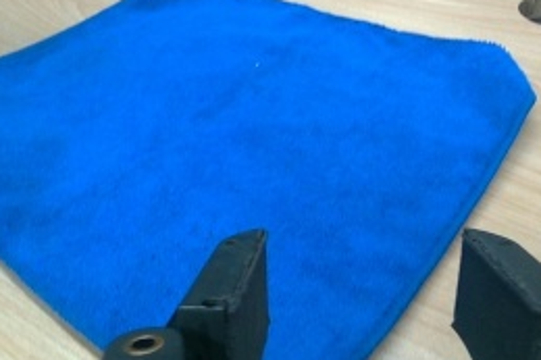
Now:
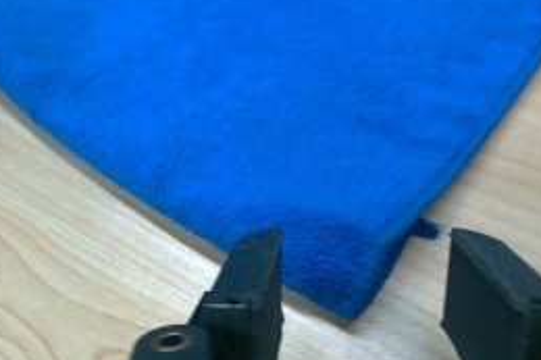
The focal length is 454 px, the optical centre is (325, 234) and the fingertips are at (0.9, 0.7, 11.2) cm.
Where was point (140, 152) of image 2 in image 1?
[97, 298]
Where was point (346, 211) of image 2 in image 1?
out of view
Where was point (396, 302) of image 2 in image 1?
out of view
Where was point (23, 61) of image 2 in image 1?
out of view
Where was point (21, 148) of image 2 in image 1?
out of view
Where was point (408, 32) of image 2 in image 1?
[355, 177]
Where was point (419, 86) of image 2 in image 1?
[361, 232]
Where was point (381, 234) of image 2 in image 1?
out of view
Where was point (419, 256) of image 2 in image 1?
out of view
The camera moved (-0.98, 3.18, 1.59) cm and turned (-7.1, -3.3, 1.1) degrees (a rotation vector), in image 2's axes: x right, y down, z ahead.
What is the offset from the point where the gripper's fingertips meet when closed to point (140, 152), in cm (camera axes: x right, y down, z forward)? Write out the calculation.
Match in image 1: (97, 298)
Lens distortion: small
Without the rotation = (97, 298) rotated by (7.1, 3.3, -1.1) degrees = (132, 244)
Shift in y = 244 - 152 = 92 px
Pixels from centre = 244 - 234 = 10 px
Depth = (focal length * move down - pixels from centre * move ahead) / shift = (454 * 3.18 - 10 * 1.59) / 92 = (1443.72 - 15.9) / 92 = 1427.82 / 92 = 15.5 cm
Right of the camera = (x - centre x) * depth / focal length = (140 - 325) * 15.5 / 454 = -6.3 cm
Down from the camera = (y - centre y) * depth / focal length = (152 - 234) * 15.5 / 454 = -2.8 cm
Offset = (right, down, depth) - fingertips = (-6.3, -2.8, 15.5) - (0.9, 0.7, 11.2) = (-7.2, -3.5, 4.3) cm
Between the fingers? no
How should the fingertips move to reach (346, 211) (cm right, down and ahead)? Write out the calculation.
Match in image 1: out of view, so can't triangulate
Depth by eye ~ 14.3 cm
Right of the camera = (x - centre x) * depth / focal length = (346 - 325) * 14.3 / 454 = 0.7 cm
Down from the camera = (y - centre y) * depth / focal length = (211 - 234) * 14.3 / 454 = -0.7 cm
Offset = (right, down, depth) - fingertips = (0.7, -0.7, 14.3) - (0.9, 0.7, 11.2) = (-0.2, -1.4, 3.1) cm
Between the fingers? no
